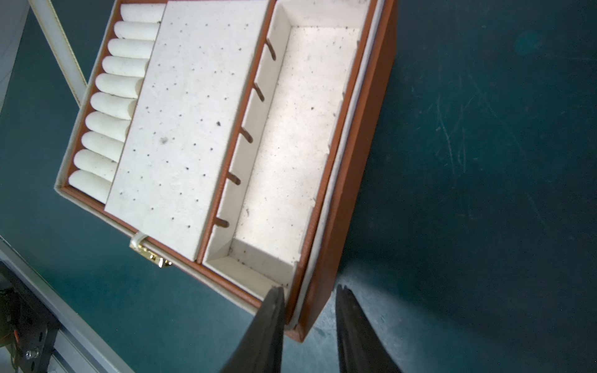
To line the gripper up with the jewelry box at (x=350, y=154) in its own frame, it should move 2 cm to the right and 5 cm up.
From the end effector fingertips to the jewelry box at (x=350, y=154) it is 7 cm.
